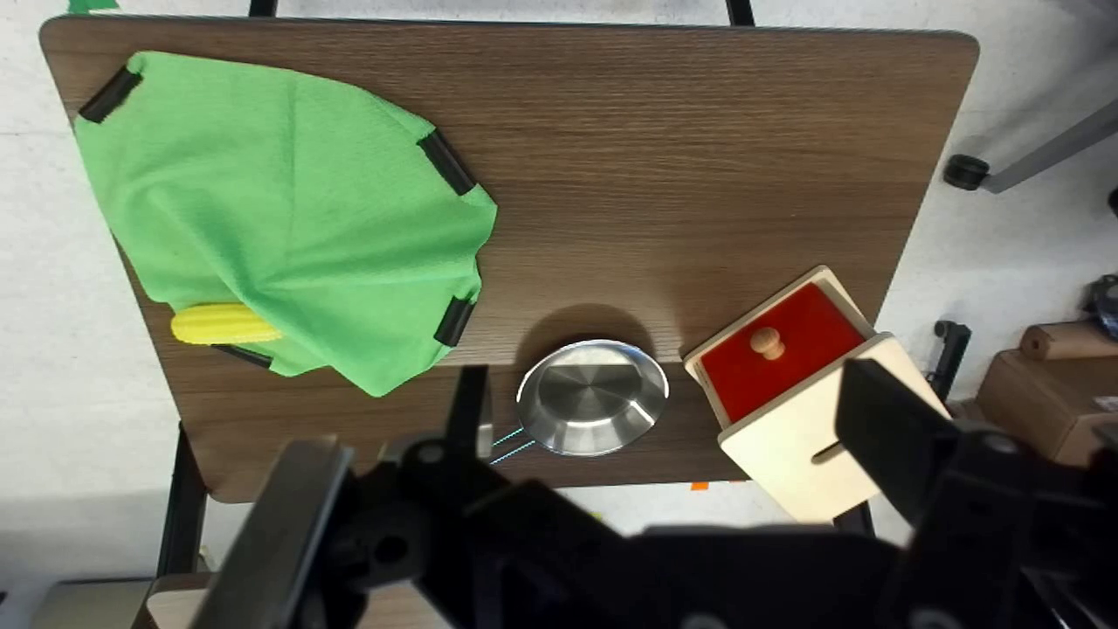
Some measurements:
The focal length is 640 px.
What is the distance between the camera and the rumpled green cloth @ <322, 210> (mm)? 461mm.
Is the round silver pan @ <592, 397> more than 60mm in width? Yes.
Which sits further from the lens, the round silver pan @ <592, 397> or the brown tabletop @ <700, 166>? The round silver pan.
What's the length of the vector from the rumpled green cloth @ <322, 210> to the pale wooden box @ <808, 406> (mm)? 376mm.
